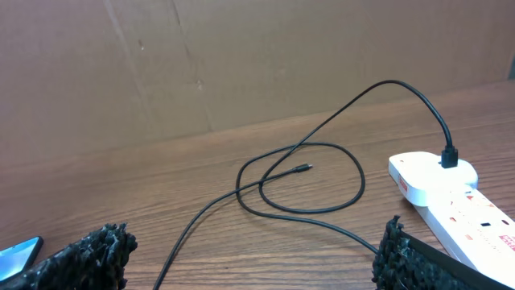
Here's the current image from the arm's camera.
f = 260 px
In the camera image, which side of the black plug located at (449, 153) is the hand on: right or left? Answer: Left
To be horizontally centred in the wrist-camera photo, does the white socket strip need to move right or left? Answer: Left
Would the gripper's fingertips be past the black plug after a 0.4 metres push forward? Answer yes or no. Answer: Yes
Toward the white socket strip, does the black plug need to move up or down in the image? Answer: Down
